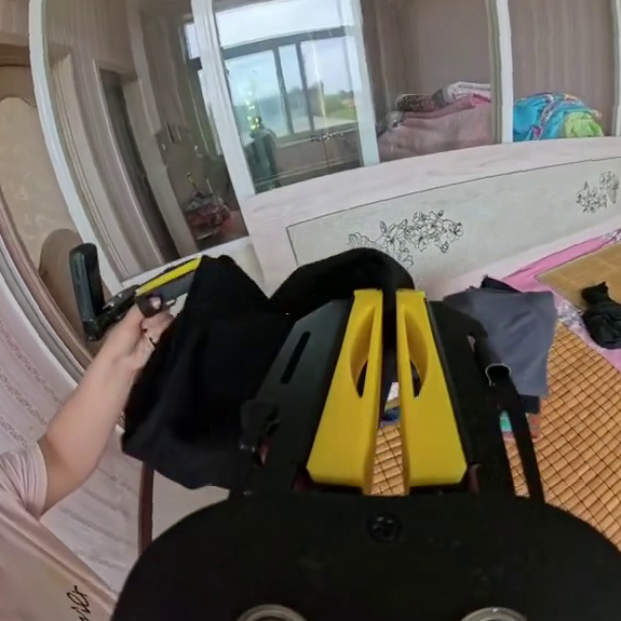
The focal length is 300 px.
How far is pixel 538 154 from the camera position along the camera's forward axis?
2.323ft

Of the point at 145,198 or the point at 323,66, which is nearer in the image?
the point at 323,66

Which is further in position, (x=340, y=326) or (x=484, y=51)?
(x=484, y=51)

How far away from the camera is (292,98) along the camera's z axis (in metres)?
0.686

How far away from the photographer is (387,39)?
0.610 m

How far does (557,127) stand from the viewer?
2.453 feet

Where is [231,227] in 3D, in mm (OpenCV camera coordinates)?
(-251, -250, 919)

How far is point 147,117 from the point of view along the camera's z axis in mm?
710

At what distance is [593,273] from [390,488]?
102.2 centimetres

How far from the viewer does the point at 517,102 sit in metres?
0.719

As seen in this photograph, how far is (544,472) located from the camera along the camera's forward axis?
0.442 meters

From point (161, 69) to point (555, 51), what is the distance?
1331mm

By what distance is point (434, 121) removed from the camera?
0.730m

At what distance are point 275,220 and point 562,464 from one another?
0.880m

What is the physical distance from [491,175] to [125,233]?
112.5cm

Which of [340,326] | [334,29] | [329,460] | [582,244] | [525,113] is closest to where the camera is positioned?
[329,460]

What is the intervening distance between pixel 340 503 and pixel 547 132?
4.206 feet

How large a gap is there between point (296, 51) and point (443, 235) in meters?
0.666

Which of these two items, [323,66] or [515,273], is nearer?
[323,66]

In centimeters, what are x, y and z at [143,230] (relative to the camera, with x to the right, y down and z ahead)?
(-51.7, -22.7, 85.1)

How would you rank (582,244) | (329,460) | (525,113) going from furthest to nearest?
(582,244) > (525,113) > (329,460)

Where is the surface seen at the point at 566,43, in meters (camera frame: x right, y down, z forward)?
(0.889, -1.022, 0.567)

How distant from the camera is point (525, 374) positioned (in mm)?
464
